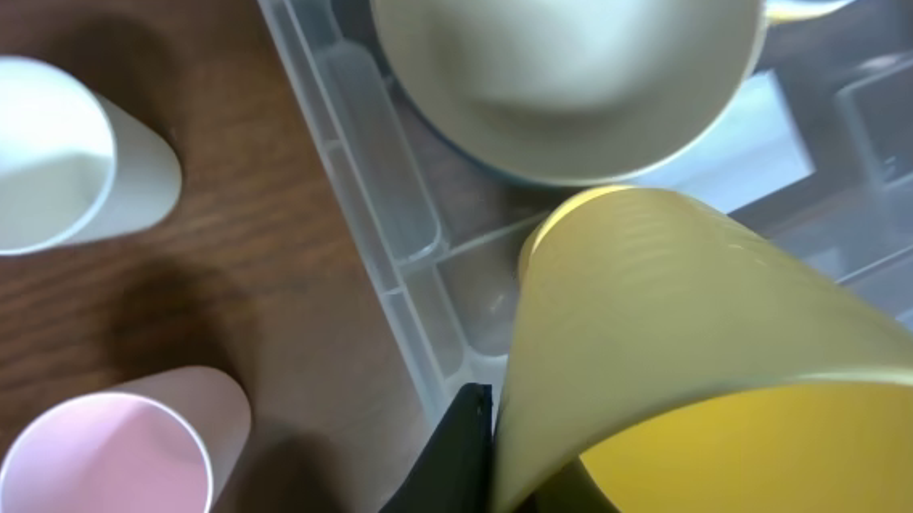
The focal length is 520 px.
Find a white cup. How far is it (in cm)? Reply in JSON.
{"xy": [74, 169], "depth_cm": 26.1}
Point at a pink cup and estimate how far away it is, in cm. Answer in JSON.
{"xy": [127, 449], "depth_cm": 26.6}
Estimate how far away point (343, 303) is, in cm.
29.8
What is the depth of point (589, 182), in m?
0.211
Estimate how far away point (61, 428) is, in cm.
21.1
